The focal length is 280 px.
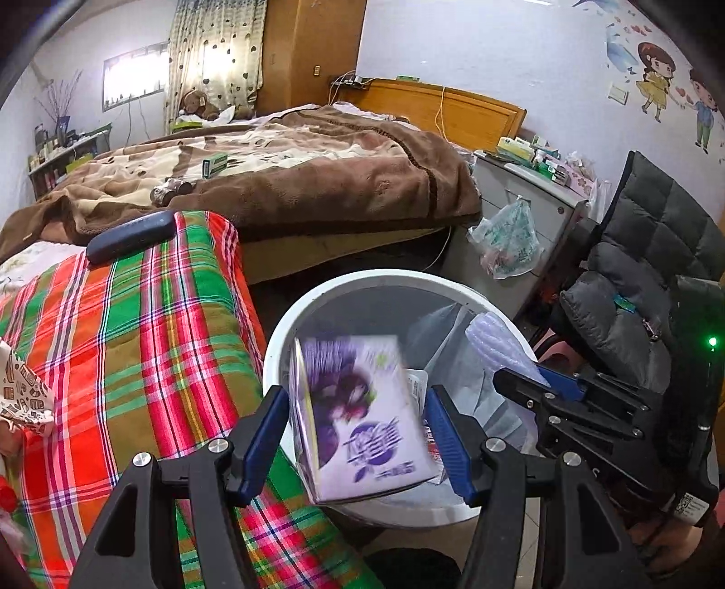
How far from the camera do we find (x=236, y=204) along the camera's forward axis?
0.531 metres

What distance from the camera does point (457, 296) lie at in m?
0.285

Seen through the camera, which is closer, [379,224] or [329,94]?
[379,224]

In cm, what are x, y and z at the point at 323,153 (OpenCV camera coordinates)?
(-12.7, -58.5, 86.7)

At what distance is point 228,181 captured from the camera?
1.925 feet

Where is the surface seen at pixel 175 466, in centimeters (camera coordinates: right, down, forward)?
(-5.6, 4.5, 6.2)

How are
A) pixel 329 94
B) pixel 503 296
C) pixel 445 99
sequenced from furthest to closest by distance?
pixel 329 94, pixel 445 99, pixel 503 296

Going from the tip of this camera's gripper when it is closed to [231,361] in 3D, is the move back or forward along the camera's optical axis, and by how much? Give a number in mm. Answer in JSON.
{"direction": "forward", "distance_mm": 65}

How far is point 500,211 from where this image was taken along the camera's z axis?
79.0 centimetres

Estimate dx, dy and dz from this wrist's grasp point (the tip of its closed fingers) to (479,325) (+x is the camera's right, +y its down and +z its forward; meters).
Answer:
(0.088, -0.029, 0.060)

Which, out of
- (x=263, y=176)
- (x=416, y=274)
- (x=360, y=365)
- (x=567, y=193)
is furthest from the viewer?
(x=567, y=193)

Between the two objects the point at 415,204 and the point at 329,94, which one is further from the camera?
the point at 329,94

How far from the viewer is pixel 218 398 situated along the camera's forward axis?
168 mm

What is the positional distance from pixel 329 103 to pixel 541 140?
152.0 centimetres

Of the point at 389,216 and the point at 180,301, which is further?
the point at 389,216

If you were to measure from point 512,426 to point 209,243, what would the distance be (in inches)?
15.89

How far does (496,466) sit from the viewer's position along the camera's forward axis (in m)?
0.064

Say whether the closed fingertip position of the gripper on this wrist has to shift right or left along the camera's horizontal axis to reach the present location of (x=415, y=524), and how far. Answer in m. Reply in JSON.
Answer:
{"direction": "right", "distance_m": 0.033}

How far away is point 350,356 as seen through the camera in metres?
0.111

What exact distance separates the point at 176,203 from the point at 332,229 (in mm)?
403

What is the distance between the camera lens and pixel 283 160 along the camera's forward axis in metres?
0.776

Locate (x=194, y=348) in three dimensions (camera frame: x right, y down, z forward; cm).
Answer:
(-13.1, 2.5, 19.3)

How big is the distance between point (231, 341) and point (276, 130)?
143.6 centimetres

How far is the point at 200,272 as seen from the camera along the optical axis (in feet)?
0.855

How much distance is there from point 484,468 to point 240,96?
287.5cm

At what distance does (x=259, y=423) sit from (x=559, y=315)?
60.6cm

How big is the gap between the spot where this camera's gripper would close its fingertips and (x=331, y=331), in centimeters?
15.2
